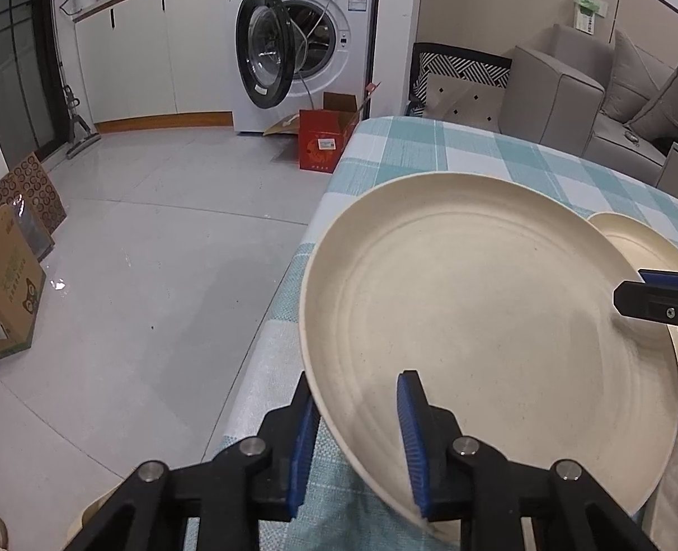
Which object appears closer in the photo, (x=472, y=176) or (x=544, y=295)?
(x=544, y=295)

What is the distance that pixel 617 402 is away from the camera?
0.119 m

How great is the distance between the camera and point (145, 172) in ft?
4.299

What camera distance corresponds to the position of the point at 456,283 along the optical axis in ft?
0.542

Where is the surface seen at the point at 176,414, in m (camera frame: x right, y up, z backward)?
(-0.338, -0.278, -0.606)

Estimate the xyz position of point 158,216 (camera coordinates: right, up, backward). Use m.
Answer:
(-0.630, 0.209, -1.068)

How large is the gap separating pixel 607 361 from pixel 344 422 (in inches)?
5.57

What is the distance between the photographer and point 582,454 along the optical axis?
108mm

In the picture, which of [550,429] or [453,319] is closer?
[550,429]

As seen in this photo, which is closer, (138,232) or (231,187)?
(138,232)

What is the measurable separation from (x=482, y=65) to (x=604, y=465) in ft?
6.248

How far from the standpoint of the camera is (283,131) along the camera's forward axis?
123.6cm

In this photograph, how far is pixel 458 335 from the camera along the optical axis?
0.486ft

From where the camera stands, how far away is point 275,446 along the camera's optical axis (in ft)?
0.256

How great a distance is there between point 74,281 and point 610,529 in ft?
3.966

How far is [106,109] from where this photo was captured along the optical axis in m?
1.625

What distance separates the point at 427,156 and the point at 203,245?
2.542 feet

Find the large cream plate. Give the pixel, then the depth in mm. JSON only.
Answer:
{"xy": [486, 322], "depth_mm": 153}
